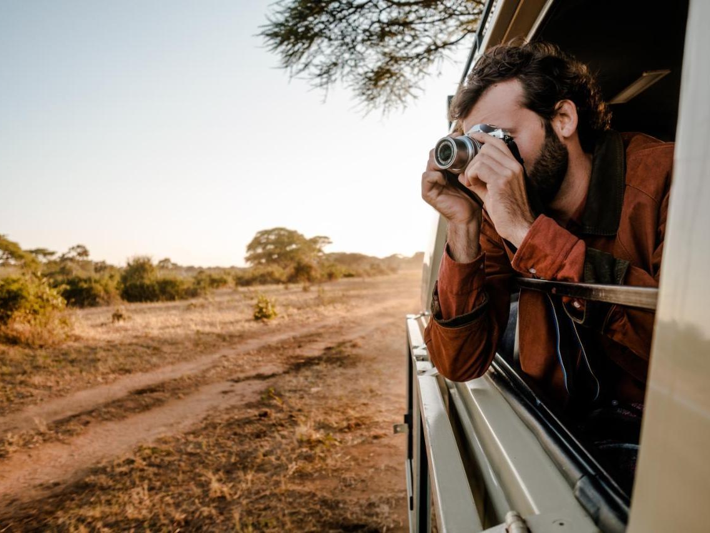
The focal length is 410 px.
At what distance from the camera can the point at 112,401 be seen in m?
4.64

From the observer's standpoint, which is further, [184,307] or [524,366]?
[184,307]

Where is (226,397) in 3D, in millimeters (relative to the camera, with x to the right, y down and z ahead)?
(-1546, 1566, 4809)

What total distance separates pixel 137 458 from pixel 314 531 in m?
1.80

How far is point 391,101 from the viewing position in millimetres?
5231

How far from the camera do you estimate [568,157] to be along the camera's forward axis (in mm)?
1386

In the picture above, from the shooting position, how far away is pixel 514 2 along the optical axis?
127cm

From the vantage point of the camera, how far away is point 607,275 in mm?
903

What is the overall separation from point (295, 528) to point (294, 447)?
106 centimetres

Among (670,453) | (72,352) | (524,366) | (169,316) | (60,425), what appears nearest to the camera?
(670,453)

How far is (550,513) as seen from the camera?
1.87ft

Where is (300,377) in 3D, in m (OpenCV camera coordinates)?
(-0.76, 1.53, 5.59)

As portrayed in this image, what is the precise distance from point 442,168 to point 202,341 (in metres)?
7.45

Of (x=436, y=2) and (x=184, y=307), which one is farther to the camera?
(x=184, y=307)

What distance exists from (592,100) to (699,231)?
1571 millimetres

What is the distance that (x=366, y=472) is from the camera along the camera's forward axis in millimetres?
3086

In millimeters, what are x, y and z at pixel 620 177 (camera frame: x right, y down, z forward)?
(732, -245, 1147)

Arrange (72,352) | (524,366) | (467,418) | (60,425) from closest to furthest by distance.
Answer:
(467,418) → (524,366) → (60,425) → (72,352)

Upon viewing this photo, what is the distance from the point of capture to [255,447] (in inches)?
137

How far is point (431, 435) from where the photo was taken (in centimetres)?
101

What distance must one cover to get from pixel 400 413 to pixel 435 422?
344cm

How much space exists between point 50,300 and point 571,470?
979 cm

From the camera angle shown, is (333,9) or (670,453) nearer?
(670,453)
